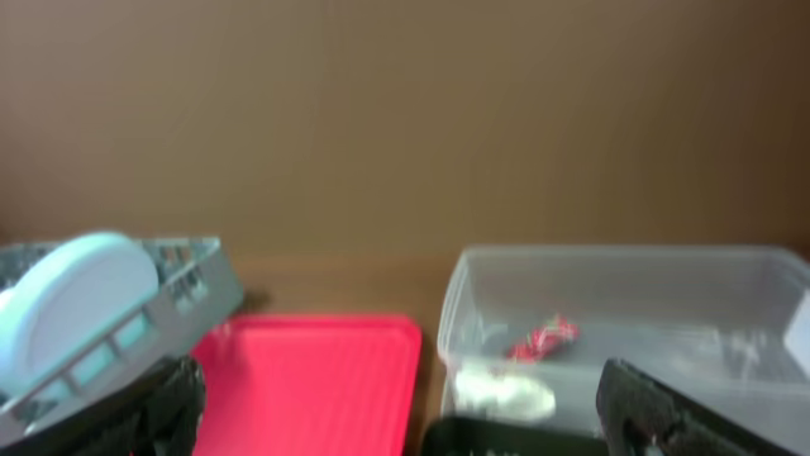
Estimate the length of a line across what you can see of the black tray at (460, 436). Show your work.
Actual size ≈ 12.5 cm
Edges: (425, 436), (582, 436)
Apparent size = 582 - 425 = 157 px
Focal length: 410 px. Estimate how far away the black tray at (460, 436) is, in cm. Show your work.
Depth = focal length · actual size / apparent size = 410 · 12.5 / 157 = 32.6 cm
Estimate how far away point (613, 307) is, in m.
0.453
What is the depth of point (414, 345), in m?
0.487
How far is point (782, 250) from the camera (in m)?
0.558
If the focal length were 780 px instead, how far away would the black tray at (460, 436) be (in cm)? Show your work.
Depth = focal length · actual size / apparent size = 780 · 12.5 / 157 = 62.1 cm
